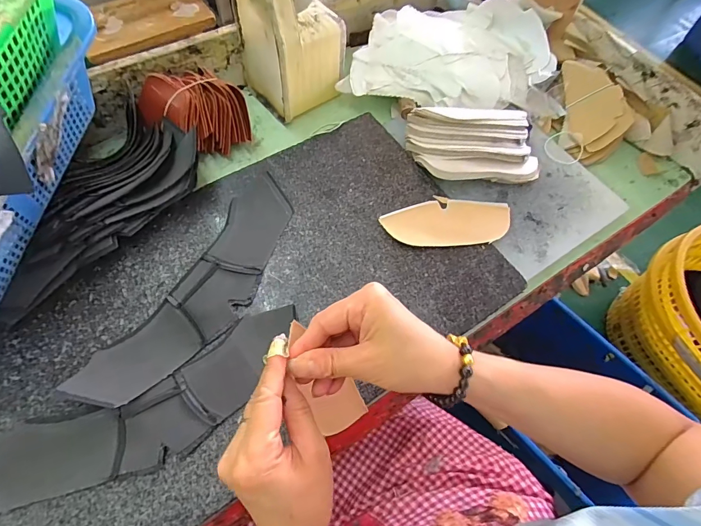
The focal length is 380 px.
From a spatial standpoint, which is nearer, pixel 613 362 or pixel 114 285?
pixel 114 285

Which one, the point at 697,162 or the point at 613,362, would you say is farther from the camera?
the point at 613,362

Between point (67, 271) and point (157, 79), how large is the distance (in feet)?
0.914

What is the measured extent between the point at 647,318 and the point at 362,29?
100.0 centimetres

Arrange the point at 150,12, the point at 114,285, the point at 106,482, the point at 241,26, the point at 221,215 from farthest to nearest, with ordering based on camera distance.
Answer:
1. the point at 150,12
2. the point at 241,26
3. the point at 221,215
4. the point at 114,285
5. the point at 106,482

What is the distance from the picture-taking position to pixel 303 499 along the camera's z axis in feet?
0.780

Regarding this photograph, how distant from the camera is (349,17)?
641mm

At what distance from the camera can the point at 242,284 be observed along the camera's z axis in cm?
43.0

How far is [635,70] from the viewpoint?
572mm

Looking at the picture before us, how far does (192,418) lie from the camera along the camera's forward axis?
363mm

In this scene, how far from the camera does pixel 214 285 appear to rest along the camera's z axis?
1.393ft

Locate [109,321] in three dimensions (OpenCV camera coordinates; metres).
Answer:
(-0.259, 0.063, 0.409)

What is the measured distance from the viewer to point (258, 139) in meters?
0.577

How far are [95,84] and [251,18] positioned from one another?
0.730ft

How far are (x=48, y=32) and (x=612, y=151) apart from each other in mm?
711

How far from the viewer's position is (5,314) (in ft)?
1.313

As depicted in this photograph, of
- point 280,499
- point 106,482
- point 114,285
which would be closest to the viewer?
point 280,499

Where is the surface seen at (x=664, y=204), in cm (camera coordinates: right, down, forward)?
(46.7, -8.7, 56.6)

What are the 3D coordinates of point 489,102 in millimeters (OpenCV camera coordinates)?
(209, -241, 572)

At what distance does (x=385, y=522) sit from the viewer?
0.392 metres

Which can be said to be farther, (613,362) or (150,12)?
(150,12)

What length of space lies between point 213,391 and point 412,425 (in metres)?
0.259

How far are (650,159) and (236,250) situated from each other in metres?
0.608
